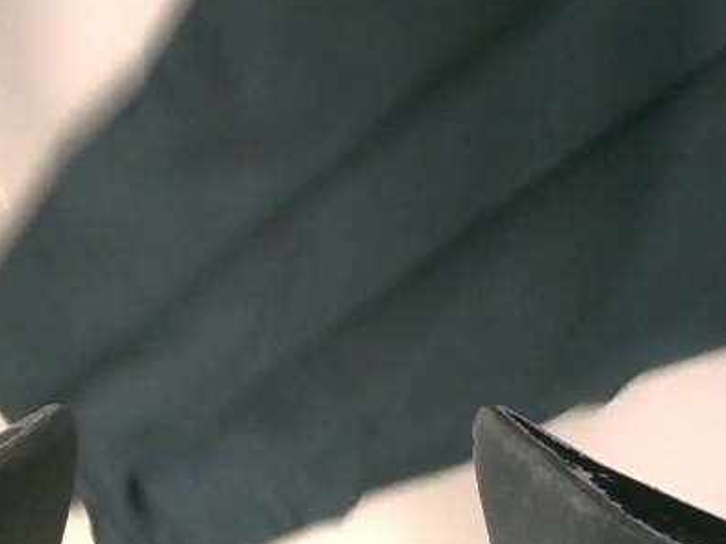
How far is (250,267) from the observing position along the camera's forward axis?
10.34 inches

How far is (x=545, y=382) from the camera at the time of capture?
240 millimetres

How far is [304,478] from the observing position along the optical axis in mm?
298

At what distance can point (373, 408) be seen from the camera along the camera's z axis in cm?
26.9

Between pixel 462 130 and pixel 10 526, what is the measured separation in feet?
0.531

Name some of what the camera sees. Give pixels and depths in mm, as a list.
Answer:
- black cloth (478,169): 221 mm

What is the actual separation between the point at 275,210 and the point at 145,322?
0.294 ft

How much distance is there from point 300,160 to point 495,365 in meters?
0.093

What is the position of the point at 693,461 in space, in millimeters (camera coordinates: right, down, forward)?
(105, 61, 238)

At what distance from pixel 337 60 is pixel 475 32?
42 mm

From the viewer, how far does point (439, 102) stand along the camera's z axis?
218 millimetres

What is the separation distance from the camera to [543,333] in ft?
0.764

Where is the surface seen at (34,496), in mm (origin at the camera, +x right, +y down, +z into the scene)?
(-55, 38, 115)

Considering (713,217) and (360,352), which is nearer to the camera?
(713,217)

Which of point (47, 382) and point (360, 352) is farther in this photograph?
point (47, 382)

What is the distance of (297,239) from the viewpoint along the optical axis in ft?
0.823

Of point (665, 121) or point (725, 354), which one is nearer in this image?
point (665, 121)

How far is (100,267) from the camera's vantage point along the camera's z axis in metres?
0.295
